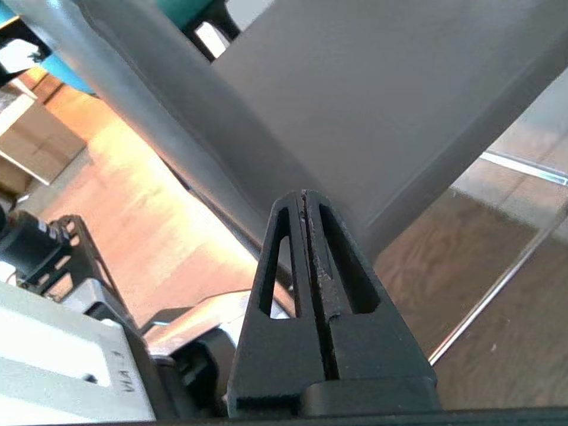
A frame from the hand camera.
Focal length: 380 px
Compute the depth of the wood-grain floor near (543, 332) in camera coordinates. approx. 681mm
Work out how far the spot at pixel (38, 344) is from the wood-grain floor near (543, 332). approx. 771mm
the spot at pixel (557, 396) further from lens than the spot at pixel (371, 23) yes
Between the spot at pixel (394, 138) and the spot at pixel (541, 400), which is nearer the lens? the spot at pixel (394, 138)
Looking at this photo, what's the depth of the spot at pixel (349, 127)? approx. 325mm
Straight-line distance, the spot at pixel (541, 400) to the spot at pixel (394, 138)? approx. 599mm
